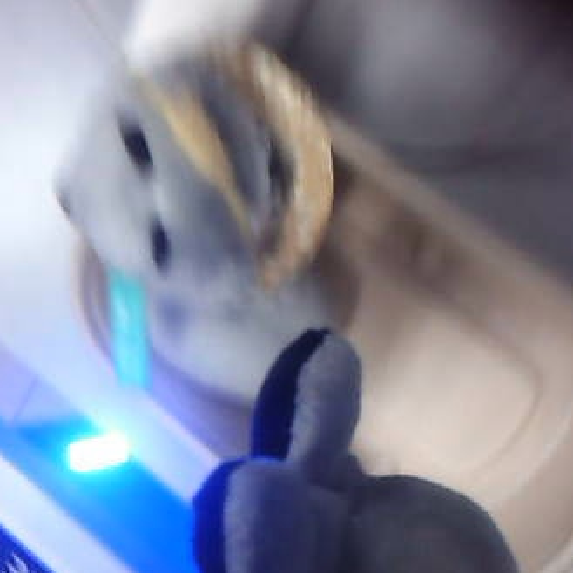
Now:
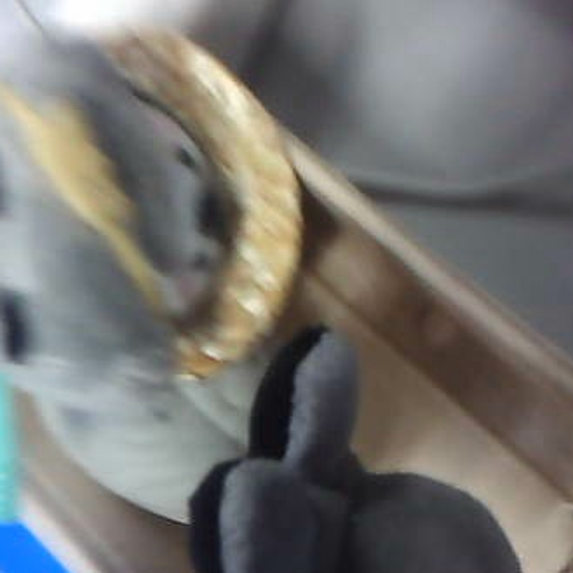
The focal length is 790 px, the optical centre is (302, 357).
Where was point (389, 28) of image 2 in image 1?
[383, 33]
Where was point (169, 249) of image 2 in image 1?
[254, 197]
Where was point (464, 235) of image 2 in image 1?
[444, 186]
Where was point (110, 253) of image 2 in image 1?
[221, 199]
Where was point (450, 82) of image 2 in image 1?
[430, 73]
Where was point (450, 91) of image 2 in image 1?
[430, 79]
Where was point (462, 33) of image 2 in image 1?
[438, 36]
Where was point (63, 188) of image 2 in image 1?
[193, 157]
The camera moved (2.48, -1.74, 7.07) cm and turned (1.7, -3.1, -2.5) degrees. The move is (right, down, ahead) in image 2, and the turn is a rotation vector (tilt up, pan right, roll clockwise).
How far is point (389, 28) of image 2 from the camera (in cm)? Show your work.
Match in image 1: (383, 33)
Lens distortion: small
Without the rotation = (383, 33) rotated by (-1.7, 3.1, 2.5) degrees = (439, 62)
Shift in x = 439 - 389 = 50 px
Pixels from centre = 439 - 302 = 137 px
Depth = (focal length × move right - pixels from centre × move ahead) / shift = (790 × 2.48 - 137 × 7.07) / 50 = (1959.2 - 968.59) / 50 = 990.61 / 50 = 19.8 cm
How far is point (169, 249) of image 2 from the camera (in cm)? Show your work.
Match in image 1: (254, 197)
Lens distortion: small
Without the rotation = (254, 197) rotated by (-1.7, 3.1, 2.5) degrees = (303, 220)
Shift in x = 303 - 169 = 134 px
Pixels from centre = 303 - 302 = 1 px
Depth = (focal length × move right - pixels from centre × move ahead) / shift = (790 × 2.48 - 1 × 7.07) / 134 = (1959.2 - 7.07) / 134 = 1952.13 / 134 = 14.6 cm
